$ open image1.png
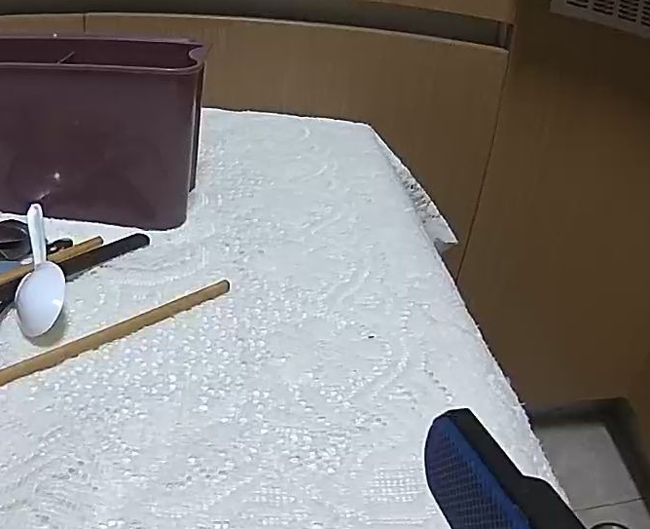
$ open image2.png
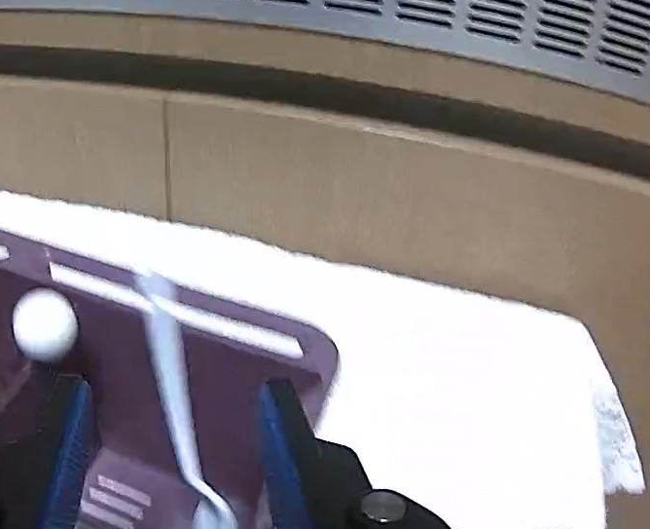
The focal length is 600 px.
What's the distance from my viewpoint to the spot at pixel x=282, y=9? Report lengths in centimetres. 29.3
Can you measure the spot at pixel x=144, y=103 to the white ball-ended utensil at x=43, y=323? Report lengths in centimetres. 21.0
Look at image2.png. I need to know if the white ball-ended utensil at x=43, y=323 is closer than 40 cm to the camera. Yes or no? Yes.
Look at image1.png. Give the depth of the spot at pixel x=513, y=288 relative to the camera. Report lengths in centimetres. 75.6
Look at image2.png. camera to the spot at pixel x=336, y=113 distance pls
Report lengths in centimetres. 33.8
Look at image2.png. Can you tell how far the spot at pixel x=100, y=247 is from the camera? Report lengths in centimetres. 36.6
